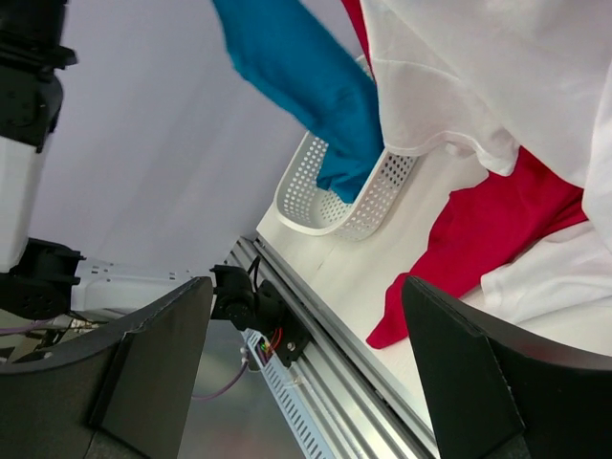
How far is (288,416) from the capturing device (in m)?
0.57

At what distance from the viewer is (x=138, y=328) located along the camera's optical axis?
3.55 inches

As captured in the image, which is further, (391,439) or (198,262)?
(198,262)

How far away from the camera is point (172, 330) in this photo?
0.346 feet

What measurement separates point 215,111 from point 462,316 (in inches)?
30.93

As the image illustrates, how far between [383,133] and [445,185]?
0.20 meters

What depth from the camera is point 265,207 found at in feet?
3.06

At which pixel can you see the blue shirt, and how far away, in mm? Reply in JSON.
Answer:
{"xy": [297, 67], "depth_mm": 504}

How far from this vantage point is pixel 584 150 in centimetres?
30.7

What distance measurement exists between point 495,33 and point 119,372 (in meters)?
0.30

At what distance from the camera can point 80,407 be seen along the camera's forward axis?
6.4 centimetres

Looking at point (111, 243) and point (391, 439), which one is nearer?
point (391, 439)

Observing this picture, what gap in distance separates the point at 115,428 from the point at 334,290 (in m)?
0.55

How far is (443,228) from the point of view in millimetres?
491

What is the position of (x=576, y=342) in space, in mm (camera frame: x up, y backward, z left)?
(-102, -345, -248)

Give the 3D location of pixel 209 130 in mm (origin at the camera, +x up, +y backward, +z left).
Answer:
(221, -801, 214)

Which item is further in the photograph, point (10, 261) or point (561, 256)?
point (10, 261)

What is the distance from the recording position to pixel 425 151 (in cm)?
39.8
